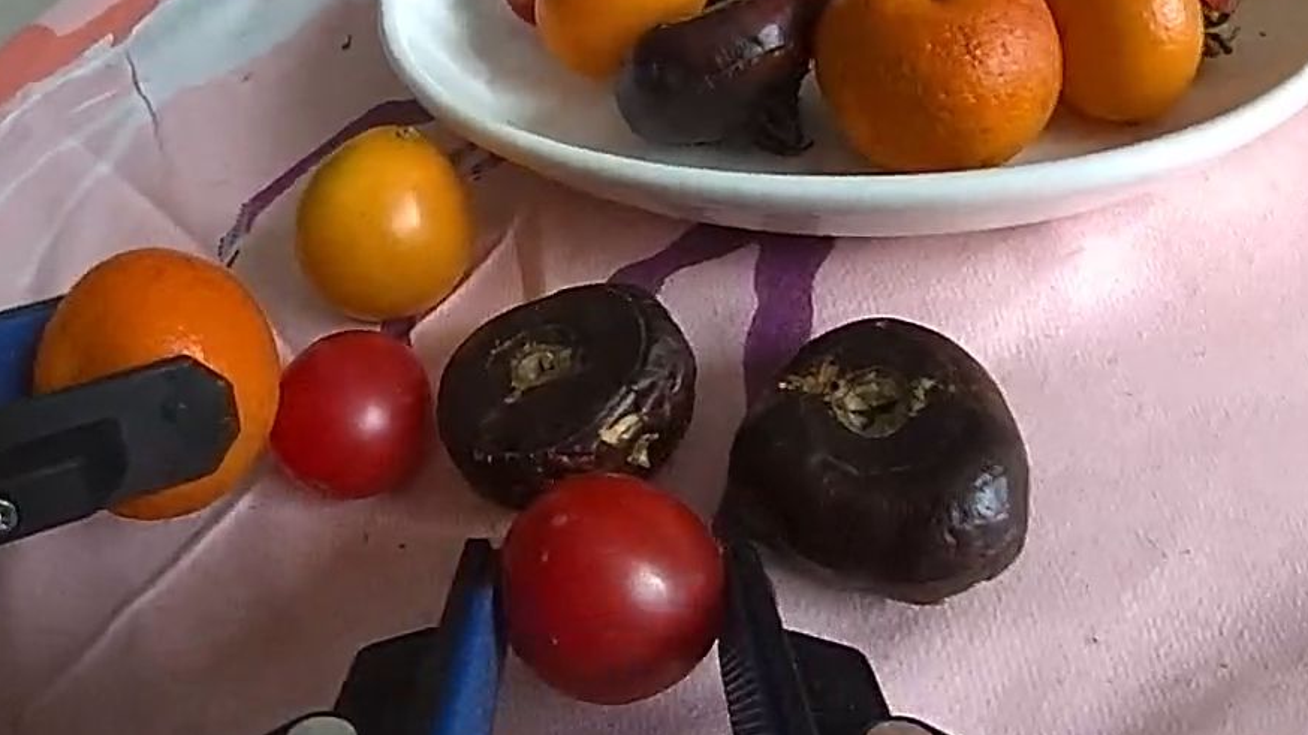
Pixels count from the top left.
how far and which way, in camera directions (left/right, up/down, forward/back), is the yellow-orange fruit at (380, 223) from the red tomato at (612, 586)? Give it in centimeters. No need to be exact. Count right and up and forward as positive.
-4, 5, 7

Compared with 5.5 cm, is the yellow-orange fruit at (380, 223) wider? Answer yes or no.
no

Estimate the width of the red tomato at (612, 586): is it below 4 cm? Answer yes or no.
yes

